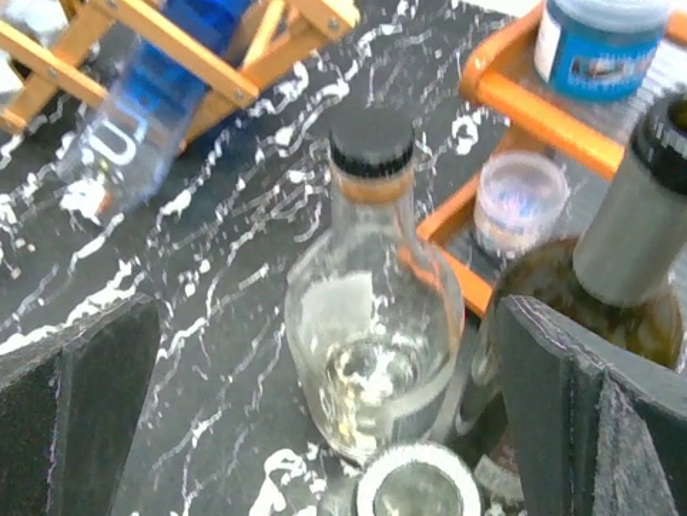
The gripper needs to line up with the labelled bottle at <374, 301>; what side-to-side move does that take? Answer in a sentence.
The horizontal offset in the image from the tool tip to the labelled bottle at <374, 301> is 1.5 cm right.
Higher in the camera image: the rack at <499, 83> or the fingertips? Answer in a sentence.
In the camera image, the rack at <499, 83> appears higher than the fingertips.
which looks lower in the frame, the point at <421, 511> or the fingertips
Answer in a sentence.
In the frame, the point at <421, 511> appears lower than the fingertips.
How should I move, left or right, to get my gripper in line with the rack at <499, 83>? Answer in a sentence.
Compared with the jaws, the rack at <499, 83> is off to the right.
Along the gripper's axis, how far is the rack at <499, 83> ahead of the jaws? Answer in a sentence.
In the pointing direction, the distance still to close between the jaws and the rack at <499, 83> is 20.8 cm.
